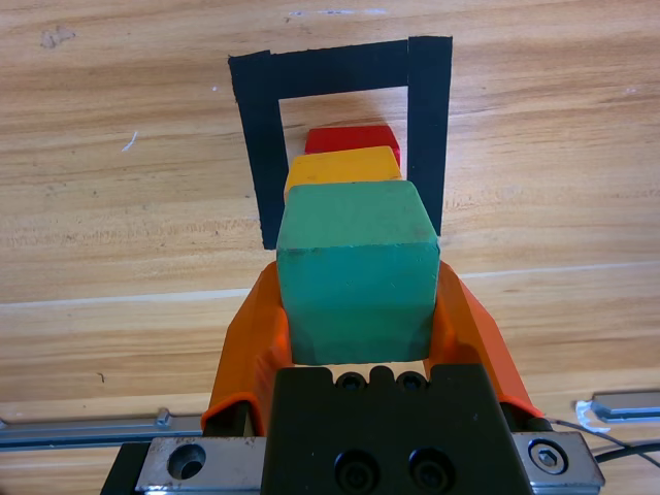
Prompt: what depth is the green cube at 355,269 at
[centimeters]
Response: Estimated at 10.5cm.

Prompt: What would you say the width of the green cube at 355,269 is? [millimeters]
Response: My estimate is 42mm.

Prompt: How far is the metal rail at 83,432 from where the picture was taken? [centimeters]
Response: About 30.8cm.

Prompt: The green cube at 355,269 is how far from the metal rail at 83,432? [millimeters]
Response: roughly 312mm

